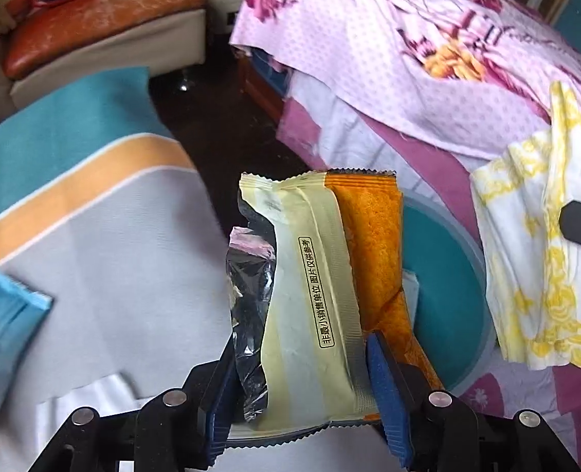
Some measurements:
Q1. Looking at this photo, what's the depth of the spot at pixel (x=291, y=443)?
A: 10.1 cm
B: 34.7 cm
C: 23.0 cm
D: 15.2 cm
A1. D

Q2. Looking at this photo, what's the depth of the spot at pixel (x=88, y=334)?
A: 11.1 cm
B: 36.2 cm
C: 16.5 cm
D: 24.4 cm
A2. C

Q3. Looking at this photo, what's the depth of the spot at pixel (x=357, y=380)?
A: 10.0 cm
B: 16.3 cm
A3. A

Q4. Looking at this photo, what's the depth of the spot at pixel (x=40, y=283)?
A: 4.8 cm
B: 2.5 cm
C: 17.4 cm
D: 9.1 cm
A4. C

